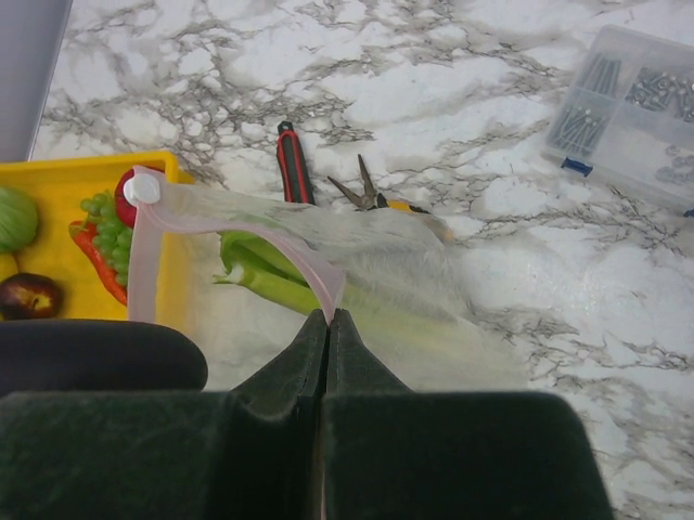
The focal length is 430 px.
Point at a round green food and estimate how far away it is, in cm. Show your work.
Location: (17, 206)
Edges: (18, 190), (18, 249)
Size in the image = 249 − 190 = 59 px
Physical size ≈ 8.5 cm
Distance = focal length × physical size / size in the image = 430 × 8.5 / 59 = 61.9 cm
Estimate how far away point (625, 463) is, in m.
0.405
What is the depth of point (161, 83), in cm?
60.6
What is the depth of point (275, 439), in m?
0.046
